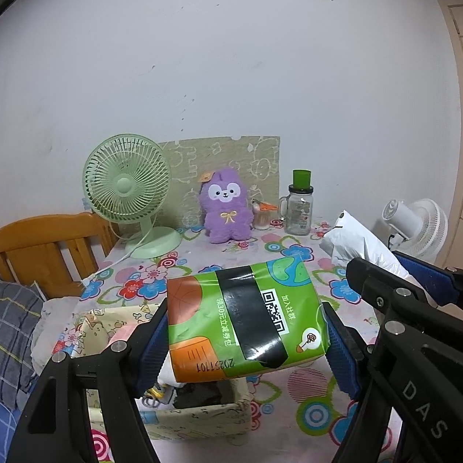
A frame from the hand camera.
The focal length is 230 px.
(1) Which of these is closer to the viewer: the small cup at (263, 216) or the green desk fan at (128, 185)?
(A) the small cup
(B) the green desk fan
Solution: B
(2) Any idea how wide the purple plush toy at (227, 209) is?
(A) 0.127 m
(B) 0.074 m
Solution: A
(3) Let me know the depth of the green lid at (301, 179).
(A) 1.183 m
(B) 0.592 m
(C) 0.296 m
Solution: B
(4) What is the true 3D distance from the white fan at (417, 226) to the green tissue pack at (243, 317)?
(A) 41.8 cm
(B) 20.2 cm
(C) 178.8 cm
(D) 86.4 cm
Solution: D
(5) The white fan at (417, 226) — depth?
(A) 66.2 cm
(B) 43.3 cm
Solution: A
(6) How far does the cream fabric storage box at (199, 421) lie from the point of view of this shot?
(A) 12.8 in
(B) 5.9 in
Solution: B
